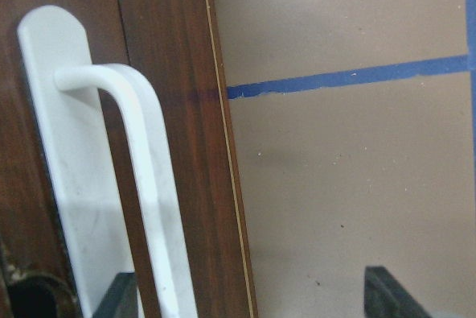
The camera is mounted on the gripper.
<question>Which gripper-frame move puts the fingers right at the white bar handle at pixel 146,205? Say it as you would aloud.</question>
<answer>four centimetres to the left; four centimetres up; four centimetres back</answer>
